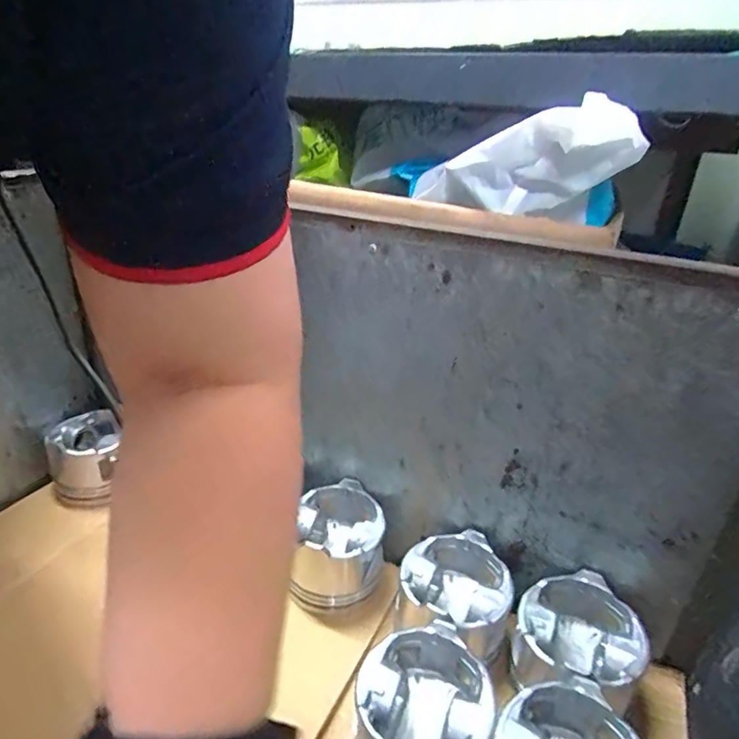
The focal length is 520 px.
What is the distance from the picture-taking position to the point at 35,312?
61.4cm

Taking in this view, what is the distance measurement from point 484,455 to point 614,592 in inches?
6.55

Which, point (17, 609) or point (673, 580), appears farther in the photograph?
point (17, 609)

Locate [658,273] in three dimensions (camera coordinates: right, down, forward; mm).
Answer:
(202, -67, 364)

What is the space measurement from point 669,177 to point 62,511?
1.299 m

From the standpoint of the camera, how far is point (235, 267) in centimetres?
22.1

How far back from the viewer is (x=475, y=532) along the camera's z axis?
0.507 m

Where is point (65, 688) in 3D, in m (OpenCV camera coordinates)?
(-0.331, 0.347, 0.565)

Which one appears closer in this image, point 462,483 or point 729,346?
point 729,346

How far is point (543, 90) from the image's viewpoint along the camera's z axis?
0.406m

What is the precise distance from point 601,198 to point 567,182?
0.154 feet

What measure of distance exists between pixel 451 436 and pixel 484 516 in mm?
93

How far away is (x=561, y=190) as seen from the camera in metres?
0.435

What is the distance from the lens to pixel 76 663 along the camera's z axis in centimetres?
58.3

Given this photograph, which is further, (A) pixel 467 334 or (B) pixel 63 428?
(B) pixel 63 428

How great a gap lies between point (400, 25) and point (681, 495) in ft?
5.309

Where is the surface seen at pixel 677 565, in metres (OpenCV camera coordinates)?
(0.259, 0.165, 0.437)

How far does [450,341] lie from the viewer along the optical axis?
44.8cm

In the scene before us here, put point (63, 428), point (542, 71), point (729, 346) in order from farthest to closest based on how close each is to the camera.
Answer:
point (63, 428)
point (542, 71)
point (729, 346)

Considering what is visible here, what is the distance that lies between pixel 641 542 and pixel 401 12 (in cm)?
163.6

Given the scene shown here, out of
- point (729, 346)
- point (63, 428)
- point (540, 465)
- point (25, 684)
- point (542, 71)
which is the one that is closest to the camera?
point (729, 346)

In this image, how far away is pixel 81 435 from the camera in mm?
682

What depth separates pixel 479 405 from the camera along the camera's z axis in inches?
18.03
